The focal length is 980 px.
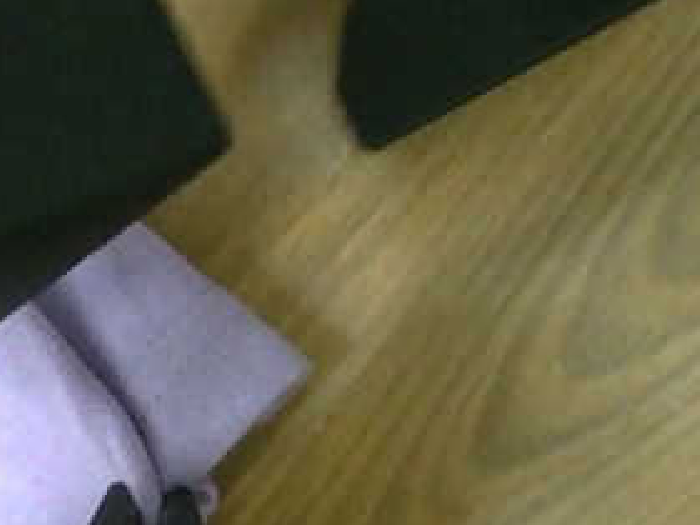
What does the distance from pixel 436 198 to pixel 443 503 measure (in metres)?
0.05

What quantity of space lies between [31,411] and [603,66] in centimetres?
10.7

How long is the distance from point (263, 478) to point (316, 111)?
0.06m

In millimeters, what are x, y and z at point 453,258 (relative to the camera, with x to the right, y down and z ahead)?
(16, 0, 166)

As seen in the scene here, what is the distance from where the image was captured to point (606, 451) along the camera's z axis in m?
0.16

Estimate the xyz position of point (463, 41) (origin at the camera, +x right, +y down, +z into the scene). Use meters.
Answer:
(0.015, -0.030, 0.143)

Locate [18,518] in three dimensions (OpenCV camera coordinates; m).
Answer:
(-0.056, 0.043, 0.156)

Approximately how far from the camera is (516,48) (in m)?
0.14

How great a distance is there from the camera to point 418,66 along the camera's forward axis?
0.491 feet

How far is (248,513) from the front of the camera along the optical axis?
0.17 m

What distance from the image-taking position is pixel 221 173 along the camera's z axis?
6.66 inches

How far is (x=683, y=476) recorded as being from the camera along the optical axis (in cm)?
16.3

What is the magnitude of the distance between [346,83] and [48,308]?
0.06 meters

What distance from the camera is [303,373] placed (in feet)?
0.53

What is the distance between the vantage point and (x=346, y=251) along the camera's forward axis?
0.17 meters

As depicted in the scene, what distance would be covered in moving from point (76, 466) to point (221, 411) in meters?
0.03

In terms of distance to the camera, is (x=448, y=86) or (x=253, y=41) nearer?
(x=448, y=86)

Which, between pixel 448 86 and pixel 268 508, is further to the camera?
pixel 268 508

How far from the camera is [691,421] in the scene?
16.3cm
